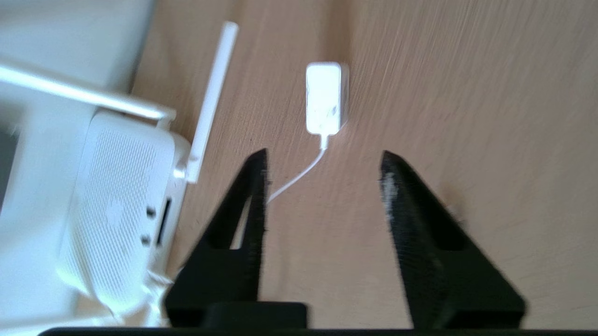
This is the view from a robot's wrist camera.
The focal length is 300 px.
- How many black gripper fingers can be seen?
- Two black gripper fingers can be seen.
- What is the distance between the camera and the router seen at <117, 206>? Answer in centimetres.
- approx. 31.4 centimeters
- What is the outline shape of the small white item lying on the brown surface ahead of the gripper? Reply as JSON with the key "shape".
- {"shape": "rectangle"}
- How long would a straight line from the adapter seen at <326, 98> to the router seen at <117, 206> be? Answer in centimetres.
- approx. 24.0 centimeters
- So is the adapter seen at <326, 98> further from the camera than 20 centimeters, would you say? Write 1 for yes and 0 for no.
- 1
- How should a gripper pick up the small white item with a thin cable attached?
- Grip it gently by the sides of its body and avoid pulling on the cable.
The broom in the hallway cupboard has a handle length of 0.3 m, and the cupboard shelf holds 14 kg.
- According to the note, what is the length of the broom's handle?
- The broom's handle is 0.3 m long.
